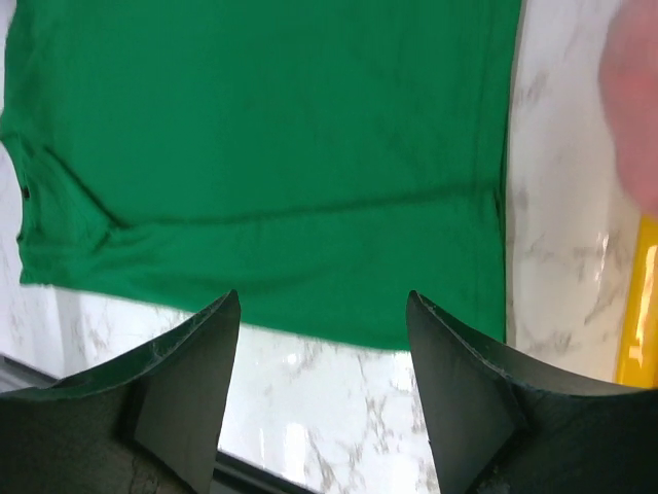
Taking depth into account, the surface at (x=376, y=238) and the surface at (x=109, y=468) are 0.224m apart.
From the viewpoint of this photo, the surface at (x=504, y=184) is 0.229m away.
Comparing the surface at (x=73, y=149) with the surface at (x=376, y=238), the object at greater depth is the surface at (x=73, y=149).
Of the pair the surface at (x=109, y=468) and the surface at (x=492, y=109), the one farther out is the surface at (x=492, y=109).
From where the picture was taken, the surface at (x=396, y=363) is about 0.280m away.
